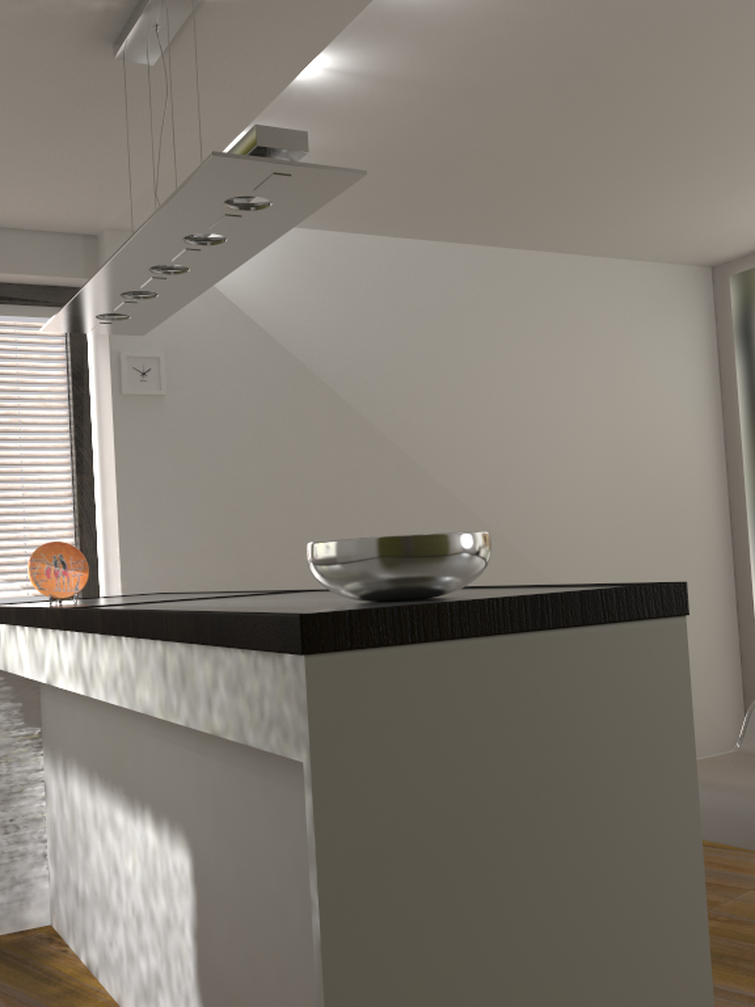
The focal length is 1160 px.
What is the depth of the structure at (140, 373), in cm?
492.1
